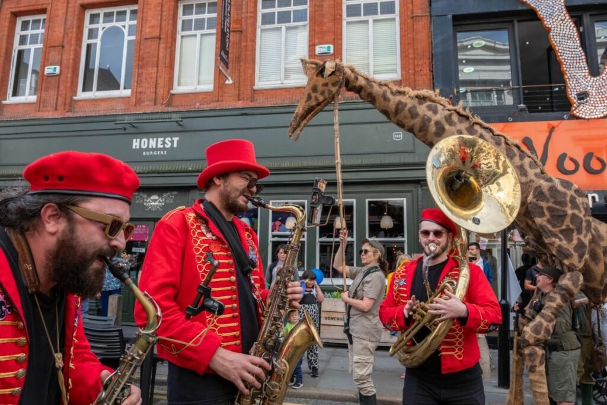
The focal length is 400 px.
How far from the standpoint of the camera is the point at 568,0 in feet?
34.5

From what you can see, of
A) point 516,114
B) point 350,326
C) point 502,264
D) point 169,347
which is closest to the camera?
point 169,347

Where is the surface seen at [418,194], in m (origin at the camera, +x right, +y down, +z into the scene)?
(2.94, -0.21, 10.27)

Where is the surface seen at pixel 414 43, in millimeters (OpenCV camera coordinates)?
(3013, -4330, 10992)

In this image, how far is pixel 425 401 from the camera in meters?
3.11

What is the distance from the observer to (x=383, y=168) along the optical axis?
34.3ft

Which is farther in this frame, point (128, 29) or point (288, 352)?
point (128, 29)

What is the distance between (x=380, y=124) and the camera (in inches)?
423

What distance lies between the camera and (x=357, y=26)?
11.7 m

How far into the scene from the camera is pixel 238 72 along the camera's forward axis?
1181 centimetres

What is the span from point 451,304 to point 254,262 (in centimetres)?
146

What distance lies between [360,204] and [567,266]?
653 cm

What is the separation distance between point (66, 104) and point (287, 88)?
705 cm

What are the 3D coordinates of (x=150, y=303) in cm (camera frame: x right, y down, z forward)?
(-77, 51, 202)

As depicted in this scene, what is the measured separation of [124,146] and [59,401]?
36.8 ft

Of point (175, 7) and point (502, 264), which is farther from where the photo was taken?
point (175, 7)

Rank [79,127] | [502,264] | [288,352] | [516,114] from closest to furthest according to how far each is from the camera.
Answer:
1. [288,352]
2. [502,264]
3. [516,114]
4. [79,127]

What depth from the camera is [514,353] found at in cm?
409

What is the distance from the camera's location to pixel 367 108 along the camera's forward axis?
1084cm

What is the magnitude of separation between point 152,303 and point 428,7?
11.5 m

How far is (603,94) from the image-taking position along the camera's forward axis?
10.0m

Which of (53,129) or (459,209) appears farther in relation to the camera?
(53,129)

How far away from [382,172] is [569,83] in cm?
518
